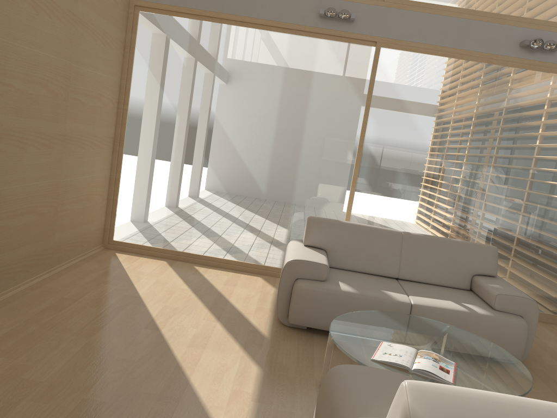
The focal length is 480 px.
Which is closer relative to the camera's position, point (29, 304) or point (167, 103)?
point (29, 304)

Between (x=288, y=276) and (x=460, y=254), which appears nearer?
(x=288, y=276)

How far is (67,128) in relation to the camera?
4192mm

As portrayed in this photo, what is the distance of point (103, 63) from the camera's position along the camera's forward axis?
4.68m

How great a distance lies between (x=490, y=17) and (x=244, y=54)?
2542 millimetres

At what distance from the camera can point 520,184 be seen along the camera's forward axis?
201 inches

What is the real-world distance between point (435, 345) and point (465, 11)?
3555 mm

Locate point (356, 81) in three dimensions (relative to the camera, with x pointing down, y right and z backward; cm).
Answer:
(-134, 82, -508)

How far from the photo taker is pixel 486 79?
196 inches

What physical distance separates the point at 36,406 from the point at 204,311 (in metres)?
1.72

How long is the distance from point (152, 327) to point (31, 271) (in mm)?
1262

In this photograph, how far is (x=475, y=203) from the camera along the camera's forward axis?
5.15 meters

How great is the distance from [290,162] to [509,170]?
7.62 feet

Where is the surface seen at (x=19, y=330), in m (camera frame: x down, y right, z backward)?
(0.79, -1.69, -3.15)

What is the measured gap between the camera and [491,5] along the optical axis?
4895 mm

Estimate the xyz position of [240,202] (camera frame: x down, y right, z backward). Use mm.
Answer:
(-75, -416, -5307)

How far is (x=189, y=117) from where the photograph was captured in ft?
17.1

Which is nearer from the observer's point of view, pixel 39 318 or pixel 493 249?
pixel 39 318

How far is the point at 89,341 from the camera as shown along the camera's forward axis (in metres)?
3.15

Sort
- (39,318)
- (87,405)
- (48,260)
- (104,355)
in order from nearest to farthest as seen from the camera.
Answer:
(87,405), (104,355), (39,318), (48,260)

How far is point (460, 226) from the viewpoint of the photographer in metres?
5.19

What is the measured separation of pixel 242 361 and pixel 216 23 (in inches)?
139

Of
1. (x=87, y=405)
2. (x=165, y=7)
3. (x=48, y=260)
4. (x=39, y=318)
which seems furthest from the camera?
(x=165, y=7)
